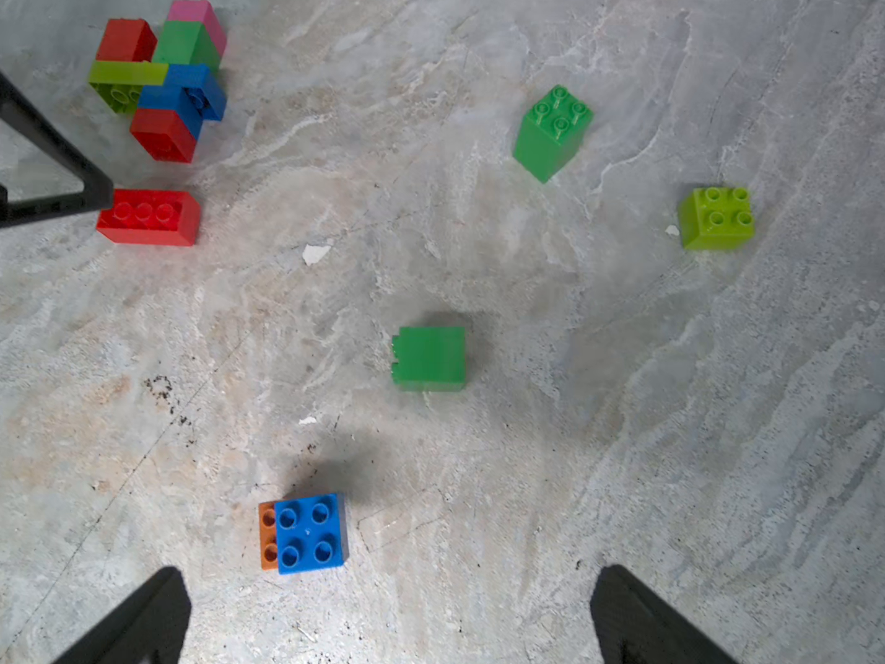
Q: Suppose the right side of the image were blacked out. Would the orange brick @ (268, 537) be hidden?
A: no
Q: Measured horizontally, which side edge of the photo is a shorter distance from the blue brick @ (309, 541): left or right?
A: left
